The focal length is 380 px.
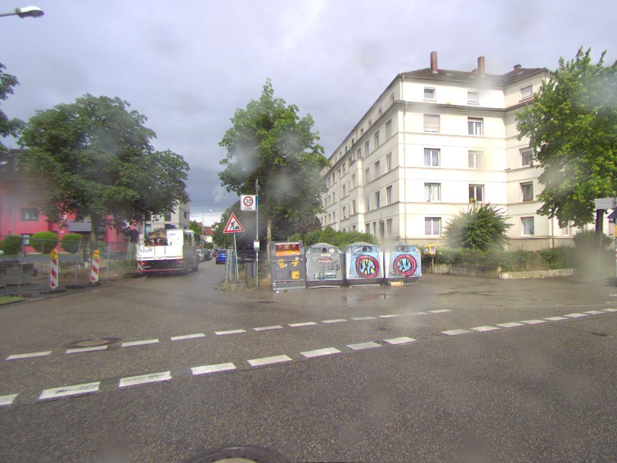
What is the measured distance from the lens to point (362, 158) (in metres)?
43.8

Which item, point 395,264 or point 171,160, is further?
point 171,160

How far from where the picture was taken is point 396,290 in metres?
14.4

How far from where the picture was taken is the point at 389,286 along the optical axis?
1418 cm

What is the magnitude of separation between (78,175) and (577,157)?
2559 cm

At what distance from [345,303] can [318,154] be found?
565 centimetres

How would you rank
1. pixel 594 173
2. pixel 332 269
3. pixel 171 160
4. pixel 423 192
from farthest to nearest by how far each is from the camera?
pixel 423 192 > pixel 171 160 > pixel 594 173 > pixel 332 269

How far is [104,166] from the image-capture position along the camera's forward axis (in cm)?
2155

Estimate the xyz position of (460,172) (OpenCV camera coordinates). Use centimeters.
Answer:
(1392, -517, 3402)

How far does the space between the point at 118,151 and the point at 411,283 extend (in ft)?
63.9

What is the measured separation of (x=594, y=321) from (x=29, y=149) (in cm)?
2759

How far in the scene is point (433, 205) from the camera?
33518 mm

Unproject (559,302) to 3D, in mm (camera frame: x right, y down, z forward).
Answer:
(6157, 1673, 8933)

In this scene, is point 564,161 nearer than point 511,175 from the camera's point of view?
Yes

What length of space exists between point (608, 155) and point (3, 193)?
5722 cm

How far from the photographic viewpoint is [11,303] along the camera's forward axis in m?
11.8

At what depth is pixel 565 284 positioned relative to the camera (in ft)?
41.7

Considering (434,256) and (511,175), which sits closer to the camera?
(434,256)

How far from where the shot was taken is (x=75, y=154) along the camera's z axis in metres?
20.8

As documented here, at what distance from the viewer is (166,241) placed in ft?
82.8

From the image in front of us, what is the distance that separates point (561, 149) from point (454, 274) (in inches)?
317

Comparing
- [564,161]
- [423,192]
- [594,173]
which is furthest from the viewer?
[423,192]

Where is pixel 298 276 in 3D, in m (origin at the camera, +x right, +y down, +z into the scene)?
(-0.36, 1.56, 13.85)
